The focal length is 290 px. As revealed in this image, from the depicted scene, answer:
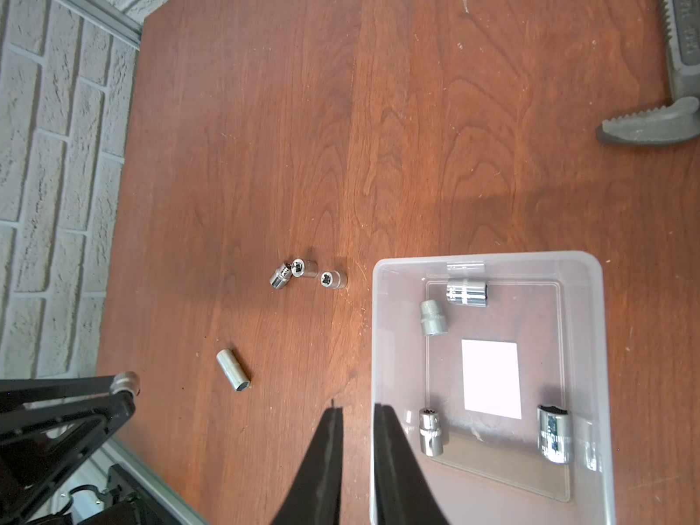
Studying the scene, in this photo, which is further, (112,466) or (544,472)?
(112,466)

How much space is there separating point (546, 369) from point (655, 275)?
7.8 centimetres

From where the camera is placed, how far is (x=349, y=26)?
0.294 m

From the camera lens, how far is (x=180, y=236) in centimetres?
44.5

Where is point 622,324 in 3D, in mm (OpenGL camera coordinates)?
(160, -34, -168)

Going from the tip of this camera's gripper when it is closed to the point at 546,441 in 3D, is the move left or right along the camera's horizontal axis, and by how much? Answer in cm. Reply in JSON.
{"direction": "right", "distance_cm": 11.1}

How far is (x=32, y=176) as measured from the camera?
54.9 cm

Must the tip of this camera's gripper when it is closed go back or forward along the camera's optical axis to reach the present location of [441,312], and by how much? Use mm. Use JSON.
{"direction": "forward", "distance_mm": 118}

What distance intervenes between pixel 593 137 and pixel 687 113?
1.56 inches

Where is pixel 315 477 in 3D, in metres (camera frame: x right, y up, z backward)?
(-0.008, -0.045, -0.067)

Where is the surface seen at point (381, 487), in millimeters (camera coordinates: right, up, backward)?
(7, -49, -69)

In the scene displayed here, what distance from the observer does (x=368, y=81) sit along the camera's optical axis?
0.276 m

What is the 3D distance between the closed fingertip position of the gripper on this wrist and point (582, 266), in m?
0.114

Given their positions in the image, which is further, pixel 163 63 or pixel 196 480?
pixel 163 63

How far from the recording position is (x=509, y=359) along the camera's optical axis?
0.196 metres

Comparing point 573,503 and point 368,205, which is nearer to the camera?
point 573,503

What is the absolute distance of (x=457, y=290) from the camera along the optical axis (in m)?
0.200

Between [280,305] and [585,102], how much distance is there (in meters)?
0.297

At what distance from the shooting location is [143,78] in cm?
56.7

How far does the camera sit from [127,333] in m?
0.510

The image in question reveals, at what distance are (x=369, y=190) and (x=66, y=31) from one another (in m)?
0.735

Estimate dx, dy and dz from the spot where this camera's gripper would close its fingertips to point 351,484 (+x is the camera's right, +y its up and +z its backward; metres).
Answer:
(-0.003, -0.127, -0.158)

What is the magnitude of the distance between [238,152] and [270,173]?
0.236 feet

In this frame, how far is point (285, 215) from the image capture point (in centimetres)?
32.3

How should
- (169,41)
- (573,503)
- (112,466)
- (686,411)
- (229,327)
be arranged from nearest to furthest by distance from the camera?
(686,411) < (573,503) < (229,327) < (112,466) < (169,41)

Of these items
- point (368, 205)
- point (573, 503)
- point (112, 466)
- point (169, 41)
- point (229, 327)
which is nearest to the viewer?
point (573, 503)

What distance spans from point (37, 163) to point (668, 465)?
2.897 feet
